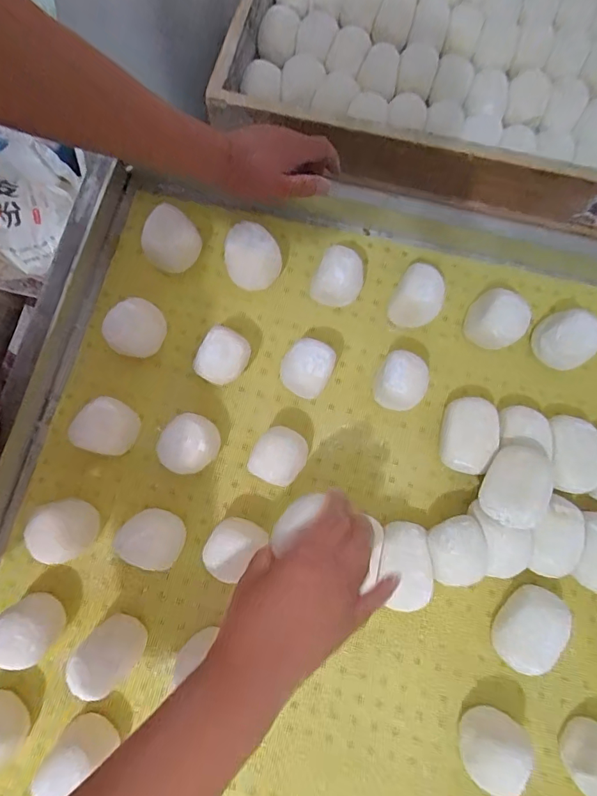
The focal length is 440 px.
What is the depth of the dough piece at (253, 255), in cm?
48.2
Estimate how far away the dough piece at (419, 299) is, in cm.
46.2
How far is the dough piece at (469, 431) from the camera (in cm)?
44.1
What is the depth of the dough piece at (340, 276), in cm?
47.2
